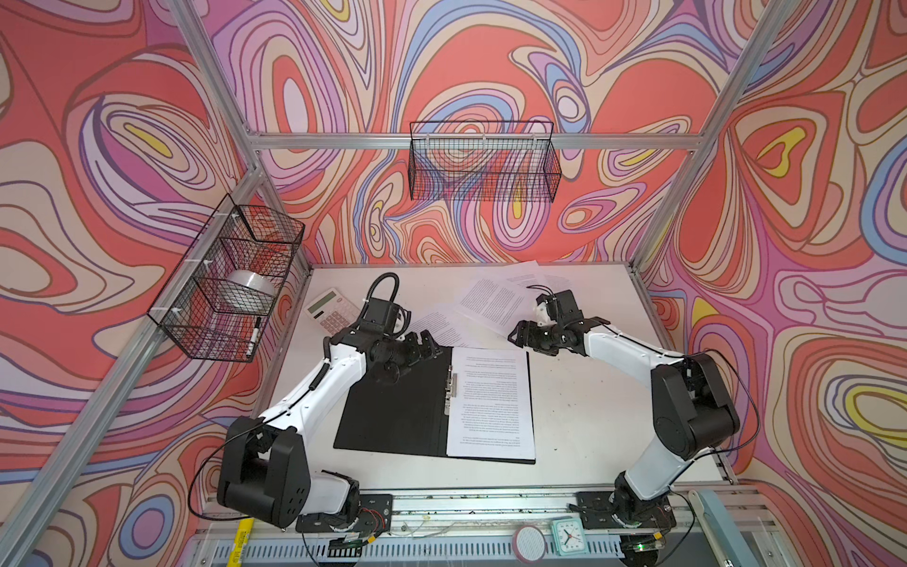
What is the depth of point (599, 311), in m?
1.117
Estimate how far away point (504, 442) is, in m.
0.847
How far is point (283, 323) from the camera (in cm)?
111.9
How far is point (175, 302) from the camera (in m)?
0.640
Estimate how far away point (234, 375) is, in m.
0.876
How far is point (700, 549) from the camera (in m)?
0.709
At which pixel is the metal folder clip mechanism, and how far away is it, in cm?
(452, 388), 92.1 cm
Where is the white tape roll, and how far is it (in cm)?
(260, 282), 75.1 cm
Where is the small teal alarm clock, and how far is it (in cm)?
(570, 537), 70.4 cm
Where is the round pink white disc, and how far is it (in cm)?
(529, 543), 68.0 cm
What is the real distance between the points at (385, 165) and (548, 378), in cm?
75.9
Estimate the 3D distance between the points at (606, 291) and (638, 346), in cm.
64.0
